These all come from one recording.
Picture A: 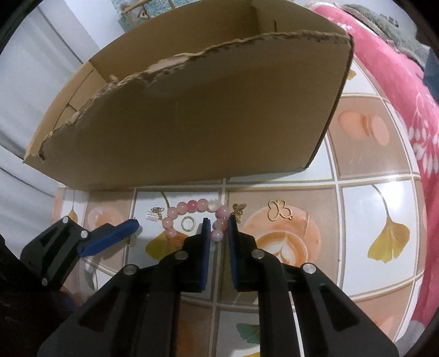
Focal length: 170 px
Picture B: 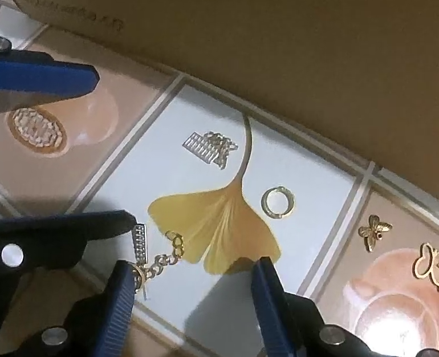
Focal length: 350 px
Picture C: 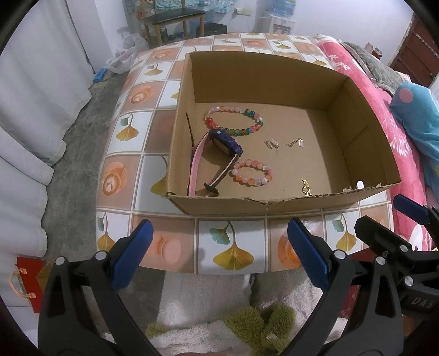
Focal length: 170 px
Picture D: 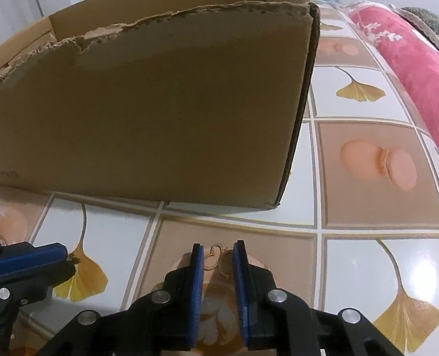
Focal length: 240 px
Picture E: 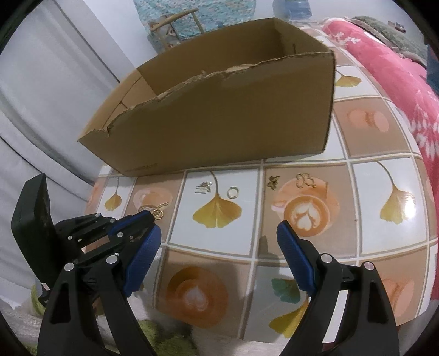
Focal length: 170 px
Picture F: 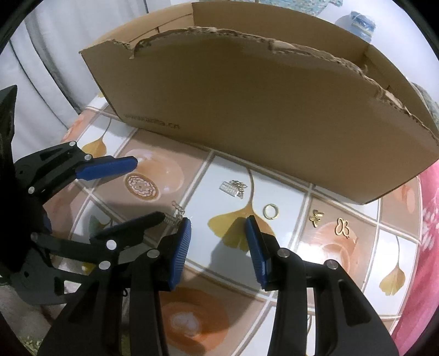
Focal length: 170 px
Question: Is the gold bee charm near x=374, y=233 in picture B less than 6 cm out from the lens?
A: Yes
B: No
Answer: B

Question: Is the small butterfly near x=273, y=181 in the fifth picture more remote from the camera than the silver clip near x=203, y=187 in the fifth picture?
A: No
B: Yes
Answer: A

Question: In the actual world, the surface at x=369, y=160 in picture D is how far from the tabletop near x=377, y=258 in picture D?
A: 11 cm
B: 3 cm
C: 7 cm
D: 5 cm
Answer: C

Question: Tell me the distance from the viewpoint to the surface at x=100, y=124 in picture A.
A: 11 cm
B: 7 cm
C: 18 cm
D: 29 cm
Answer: B

